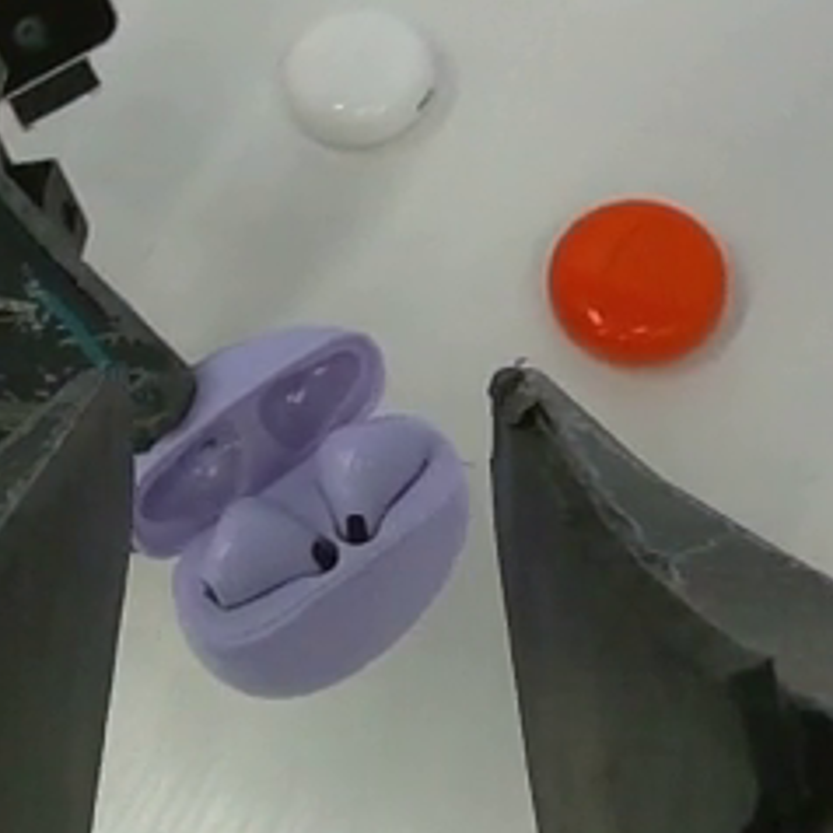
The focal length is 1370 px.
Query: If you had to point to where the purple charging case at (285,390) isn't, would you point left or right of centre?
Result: Right.
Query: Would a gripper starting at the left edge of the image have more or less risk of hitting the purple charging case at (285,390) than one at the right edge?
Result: More.
